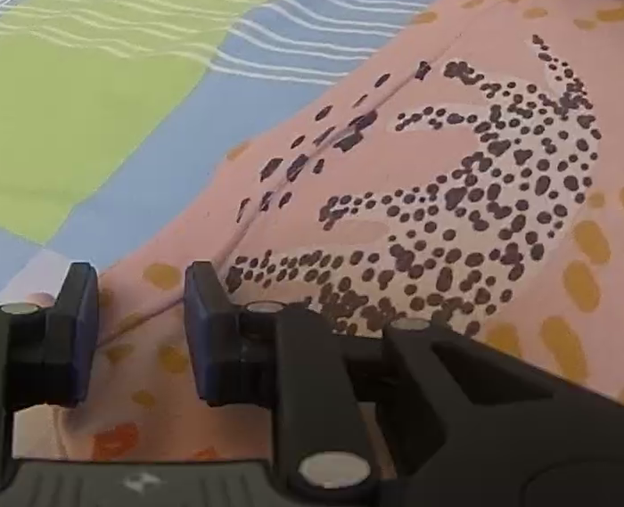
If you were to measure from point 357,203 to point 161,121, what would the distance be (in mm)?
97

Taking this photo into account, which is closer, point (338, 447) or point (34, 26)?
point (338, 447)

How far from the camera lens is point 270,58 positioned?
247 mm

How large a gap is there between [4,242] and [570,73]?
7.24 inches

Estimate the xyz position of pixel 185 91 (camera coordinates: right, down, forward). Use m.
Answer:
(-0.047, -0.061, 0.240)

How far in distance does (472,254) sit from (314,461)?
9.3cm

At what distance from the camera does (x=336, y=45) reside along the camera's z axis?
24.7 cm

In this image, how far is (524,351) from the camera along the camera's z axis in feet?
0.446

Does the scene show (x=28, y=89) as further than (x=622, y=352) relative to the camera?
Yes

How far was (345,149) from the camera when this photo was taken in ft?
0.579

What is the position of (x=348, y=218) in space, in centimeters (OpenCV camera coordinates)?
(0.9, -0.8, 16.4)

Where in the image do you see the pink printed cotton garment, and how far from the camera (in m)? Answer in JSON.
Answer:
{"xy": [555, 230], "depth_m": 0.152}

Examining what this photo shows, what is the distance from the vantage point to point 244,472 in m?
0.067

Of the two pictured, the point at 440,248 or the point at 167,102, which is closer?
the point at 440,248

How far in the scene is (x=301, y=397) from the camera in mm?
82

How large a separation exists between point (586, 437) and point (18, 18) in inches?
12.70

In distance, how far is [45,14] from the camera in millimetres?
299

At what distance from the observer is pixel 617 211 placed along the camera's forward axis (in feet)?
0.500
